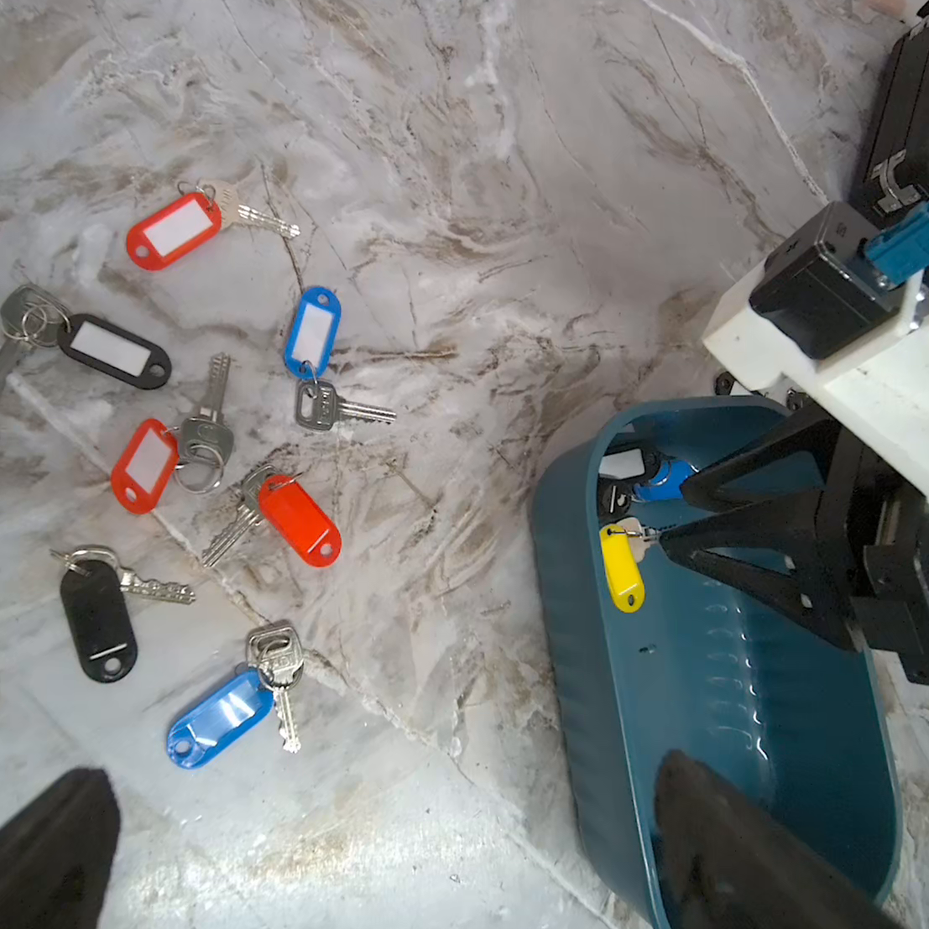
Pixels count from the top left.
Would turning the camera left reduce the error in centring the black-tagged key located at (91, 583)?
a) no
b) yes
b
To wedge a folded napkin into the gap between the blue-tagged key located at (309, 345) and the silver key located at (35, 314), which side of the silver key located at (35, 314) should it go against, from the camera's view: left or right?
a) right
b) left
a
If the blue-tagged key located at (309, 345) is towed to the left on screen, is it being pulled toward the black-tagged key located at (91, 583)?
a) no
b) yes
b
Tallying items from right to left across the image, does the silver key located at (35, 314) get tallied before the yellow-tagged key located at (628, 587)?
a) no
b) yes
a
